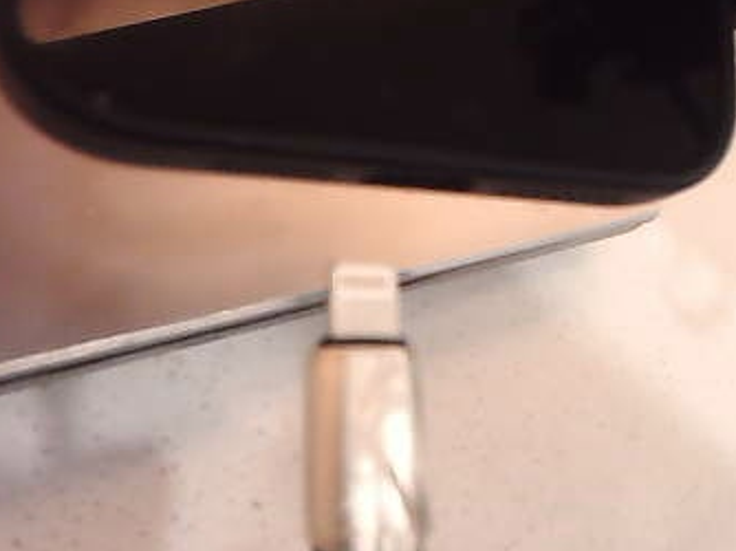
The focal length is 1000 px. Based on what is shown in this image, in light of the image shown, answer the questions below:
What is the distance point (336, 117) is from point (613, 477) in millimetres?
196

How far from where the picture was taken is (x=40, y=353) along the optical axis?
16.4 cm

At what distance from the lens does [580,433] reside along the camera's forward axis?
0.857ft

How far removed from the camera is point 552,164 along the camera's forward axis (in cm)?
9.9

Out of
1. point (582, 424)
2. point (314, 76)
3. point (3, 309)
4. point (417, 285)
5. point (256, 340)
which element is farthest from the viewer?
point (582, 424)

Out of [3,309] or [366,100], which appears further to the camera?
[3,309]

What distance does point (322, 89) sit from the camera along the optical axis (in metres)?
0.092

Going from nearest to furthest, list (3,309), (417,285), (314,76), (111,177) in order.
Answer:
1. (314,76)
2. (3,309)
3. (111,177)
4. (417,285)

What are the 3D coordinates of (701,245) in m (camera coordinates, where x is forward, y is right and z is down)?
(0.347, 0.119, -0.011)

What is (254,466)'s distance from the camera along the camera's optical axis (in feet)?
0.659

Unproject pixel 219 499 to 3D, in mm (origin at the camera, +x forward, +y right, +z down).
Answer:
(193, -28, 42)

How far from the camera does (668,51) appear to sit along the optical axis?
4.38 inches

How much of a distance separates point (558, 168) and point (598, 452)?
0.178 meters

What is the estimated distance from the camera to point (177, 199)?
0.630ft

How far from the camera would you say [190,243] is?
189 mm

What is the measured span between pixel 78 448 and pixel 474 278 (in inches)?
4.60

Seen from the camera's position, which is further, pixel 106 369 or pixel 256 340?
pixel 256 340

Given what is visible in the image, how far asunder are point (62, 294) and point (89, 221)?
0.015 m

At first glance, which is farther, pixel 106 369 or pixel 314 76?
pixel 106 369

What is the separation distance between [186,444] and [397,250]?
6.1 centimetres

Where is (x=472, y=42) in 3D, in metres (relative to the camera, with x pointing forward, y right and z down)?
(0.100, 0.011, -0.023)

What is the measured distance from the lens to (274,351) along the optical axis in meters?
0.216

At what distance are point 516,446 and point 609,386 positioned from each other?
47 millimetres
